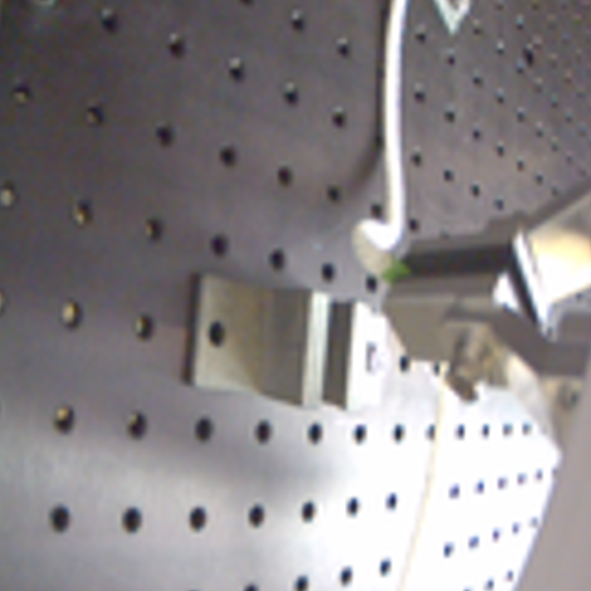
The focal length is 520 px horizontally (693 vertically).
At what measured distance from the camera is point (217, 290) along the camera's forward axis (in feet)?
0.567

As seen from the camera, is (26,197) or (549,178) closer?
(26,197)

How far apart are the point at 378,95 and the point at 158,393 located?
5.32 inches

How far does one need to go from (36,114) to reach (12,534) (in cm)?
9.8

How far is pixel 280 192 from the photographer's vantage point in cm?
19.2

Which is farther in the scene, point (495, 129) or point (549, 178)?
point (549, 178)

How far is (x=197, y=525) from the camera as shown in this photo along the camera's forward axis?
0.176 m

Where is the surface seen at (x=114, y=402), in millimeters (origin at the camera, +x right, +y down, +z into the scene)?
(-58, 26, 156)

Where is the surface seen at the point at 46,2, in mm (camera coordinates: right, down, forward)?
(-79, -70, 140)

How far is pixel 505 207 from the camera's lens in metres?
0.280

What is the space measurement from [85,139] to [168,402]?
70mm

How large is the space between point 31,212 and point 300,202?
10.0cm

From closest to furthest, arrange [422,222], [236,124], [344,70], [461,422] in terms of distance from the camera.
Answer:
[236,124] → [344,70] → [422,222] → [461,422]

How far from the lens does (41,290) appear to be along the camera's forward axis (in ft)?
0.468

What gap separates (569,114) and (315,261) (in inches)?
10.02

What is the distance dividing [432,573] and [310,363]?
14.3 cm

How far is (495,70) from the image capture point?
27.7 cm

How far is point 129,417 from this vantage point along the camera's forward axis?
0.159 metres

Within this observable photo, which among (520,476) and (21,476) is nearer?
(21,476)

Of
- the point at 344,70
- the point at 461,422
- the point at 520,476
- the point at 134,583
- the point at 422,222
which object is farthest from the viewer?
the point at 520,476

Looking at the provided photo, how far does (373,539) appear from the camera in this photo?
221mm

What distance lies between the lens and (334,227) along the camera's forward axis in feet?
0.678

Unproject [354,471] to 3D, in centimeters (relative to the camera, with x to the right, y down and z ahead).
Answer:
(2.5, 5.6, 21.4)
